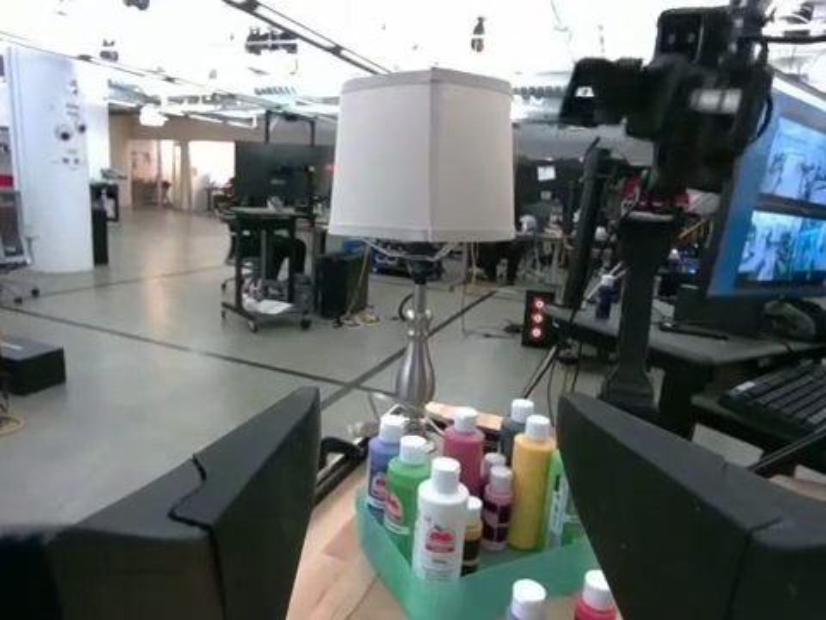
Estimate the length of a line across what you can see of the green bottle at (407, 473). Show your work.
Real size ≈ 11.0 cm
Edges: (393, 541), (416, 435)
Size in pixels = √((416 - 393)² + (541 - 435)²) = 108 px
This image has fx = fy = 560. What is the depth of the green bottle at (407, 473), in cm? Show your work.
Depth = focal length · real size / size in pixels = 560 · 11.0 / 108 = 57.0 cm
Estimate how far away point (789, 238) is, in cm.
104.5
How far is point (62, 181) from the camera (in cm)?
422.1
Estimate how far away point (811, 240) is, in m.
1.09
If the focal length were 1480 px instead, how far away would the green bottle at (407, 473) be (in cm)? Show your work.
Depth = focal length · real size / size in pixels = 1480 · 11.0 / 108 = 150.7 cm
